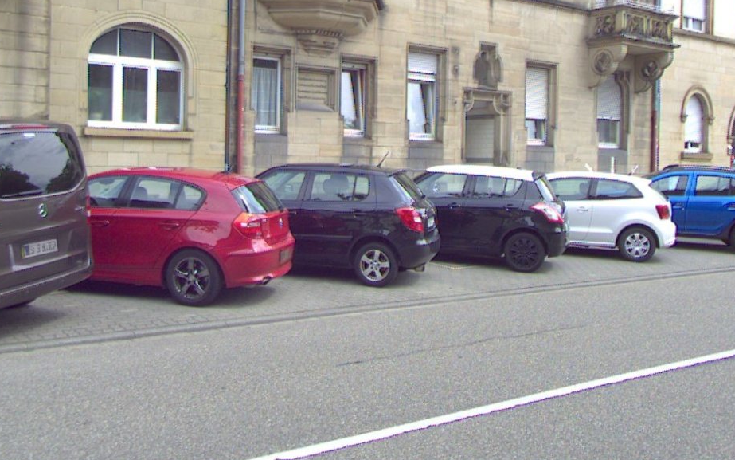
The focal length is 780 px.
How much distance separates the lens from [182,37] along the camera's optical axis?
47.7 feet

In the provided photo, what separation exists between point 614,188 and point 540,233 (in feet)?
9.51

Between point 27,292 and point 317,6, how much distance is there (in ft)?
31.2

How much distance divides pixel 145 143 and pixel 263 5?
12.4 ft

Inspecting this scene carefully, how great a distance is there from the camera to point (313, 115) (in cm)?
1674

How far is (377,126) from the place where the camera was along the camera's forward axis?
17.9 meters

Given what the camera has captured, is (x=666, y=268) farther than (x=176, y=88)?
No

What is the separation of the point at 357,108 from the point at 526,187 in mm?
6541

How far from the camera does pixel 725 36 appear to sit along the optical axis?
90.2 ft

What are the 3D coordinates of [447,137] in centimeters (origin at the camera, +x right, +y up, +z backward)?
(192, 218, -1940)

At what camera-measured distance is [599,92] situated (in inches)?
931

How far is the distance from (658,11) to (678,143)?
4.94 metres

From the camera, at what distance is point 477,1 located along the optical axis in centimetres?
1972

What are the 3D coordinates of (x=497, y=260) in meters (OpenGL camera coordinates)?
(1.98, -0.43, -12.56)

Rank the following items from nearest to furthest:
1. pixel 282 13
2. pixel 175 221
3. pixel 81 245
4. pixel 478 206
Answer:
1. pixel 81 245
2. pixel 175 221
3. pixel 478 206
4. pixel 282 13

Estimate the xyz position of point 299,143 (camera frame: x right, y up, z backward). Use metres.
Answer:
(-1.48, 1.77, -16.53)

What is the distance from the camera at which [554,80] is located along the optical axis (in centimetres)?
2190

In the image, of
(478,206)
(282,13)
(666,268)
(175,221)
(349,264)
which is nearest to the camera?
(175,221)

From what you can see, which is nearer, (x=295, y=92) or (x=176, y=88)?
(x=176, y=88)

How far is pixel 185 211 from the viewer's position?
8.39 meters

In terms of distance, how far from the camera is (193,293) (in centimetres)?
850

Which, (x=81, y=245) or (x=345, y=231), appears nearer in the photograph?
(x=81, y=245)

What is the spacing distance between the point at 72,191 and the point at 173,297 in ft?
5.59
